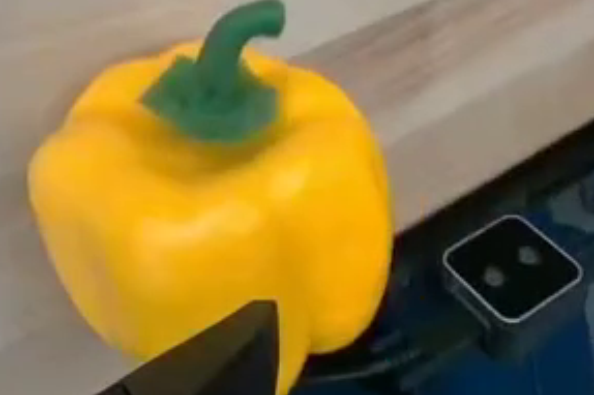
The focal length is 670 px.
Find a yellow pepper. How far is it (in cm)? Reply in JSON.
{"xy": [210, 205], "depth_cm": 12.9}
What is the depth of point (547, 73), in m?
0.273
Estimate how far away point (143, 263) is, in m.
0.128
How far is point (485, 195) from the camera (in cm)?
29.0
